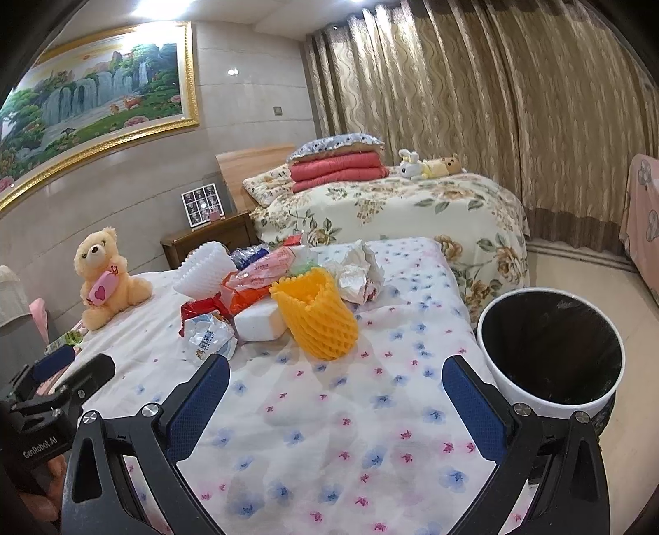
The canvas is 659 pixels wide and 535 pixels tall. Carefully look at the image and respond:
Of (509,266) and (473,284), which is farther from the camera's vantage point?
(473,284)

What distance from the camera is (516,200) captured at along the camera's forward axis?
1.187 m

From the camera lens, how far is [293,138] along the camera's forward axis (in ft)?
6.781

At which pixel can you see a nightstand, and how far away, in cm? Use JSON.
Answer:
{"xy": [237, 233], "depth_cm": 141.2}

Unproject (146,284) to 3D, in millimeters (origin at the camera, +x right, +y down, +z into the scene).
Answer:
(-431, 4, 464)

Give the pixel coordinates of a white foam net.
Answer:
(204, 270)

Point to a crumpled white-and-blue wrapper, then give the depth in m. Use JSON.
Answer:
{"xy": [209, 336], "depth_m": 0.237}

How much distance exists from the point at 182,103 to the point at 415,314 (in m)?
1.979

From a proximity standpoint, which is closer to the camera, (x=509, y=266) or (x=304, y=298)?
(x=304, y=298)

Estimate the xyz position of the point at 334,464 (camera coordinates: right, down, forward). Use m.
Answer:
(0.000, 0.116, 0.132)

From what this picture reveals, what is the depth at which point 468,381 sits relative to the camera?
0.269 ft

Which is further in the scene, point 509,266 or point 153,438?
point 509,266

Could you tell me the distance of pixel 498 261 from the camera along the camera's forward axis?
28.56 inches

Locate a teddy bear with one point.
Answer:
(105,280)

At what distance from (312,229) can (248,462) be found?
119.0 centimetres

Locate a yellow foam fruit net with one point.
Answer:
(317, 317)

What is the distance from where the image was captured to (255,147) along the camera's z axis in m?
1.789

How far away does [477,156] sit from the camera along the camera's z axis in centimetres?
153.2

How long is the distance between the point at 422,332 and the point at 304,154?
1.458 meters

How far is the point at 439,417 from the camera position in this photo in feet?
0.481

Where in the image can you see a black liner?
(552, 354)

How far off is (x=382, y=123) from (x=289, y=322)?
2191mm

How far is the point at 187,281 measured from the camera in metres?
0.269
